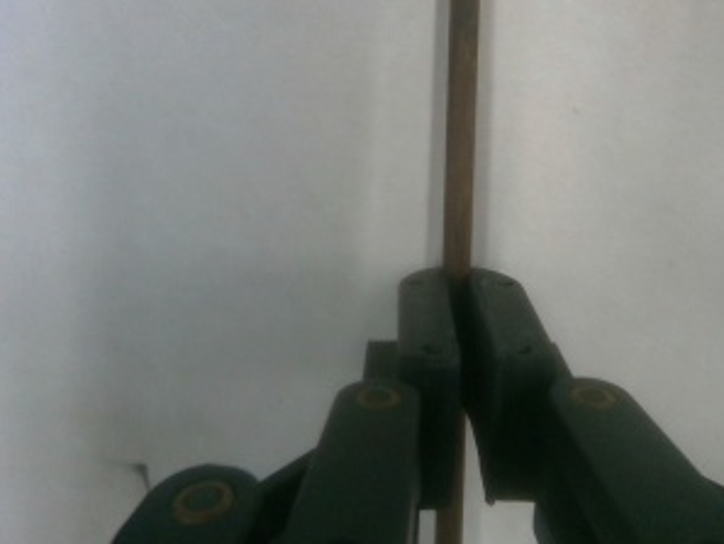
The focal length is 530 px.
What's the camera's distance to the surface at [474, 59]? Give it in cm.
About 9.9 centimeters
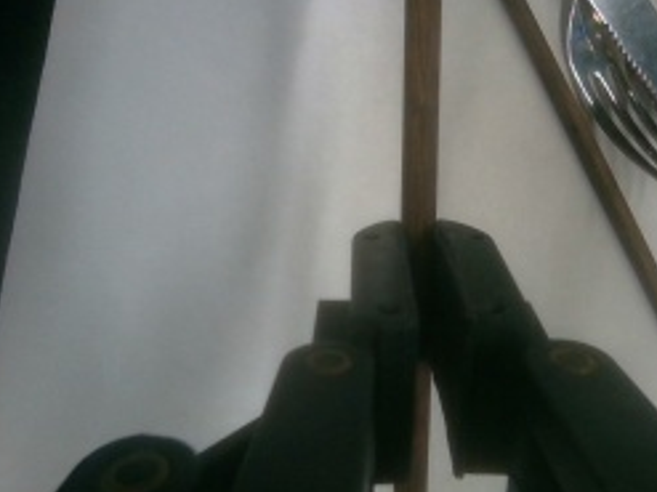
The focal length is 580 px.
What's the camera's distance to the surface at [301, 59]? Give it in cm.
About 14.5 centimeters
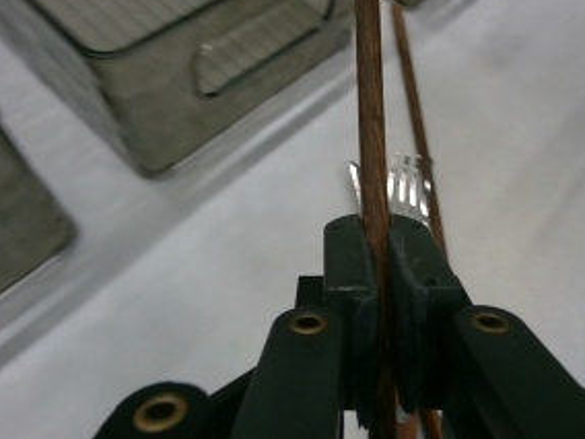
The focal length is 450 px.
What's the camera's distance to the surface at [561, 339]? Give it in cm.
About 19.1 centimeters
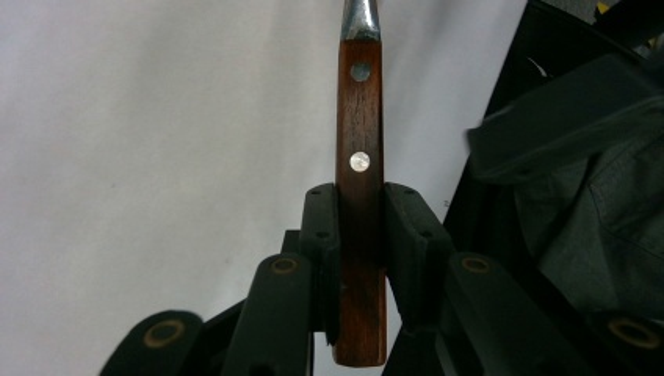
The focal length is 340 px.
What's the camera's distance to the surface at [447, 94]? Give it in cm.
About 16.9 centimeters
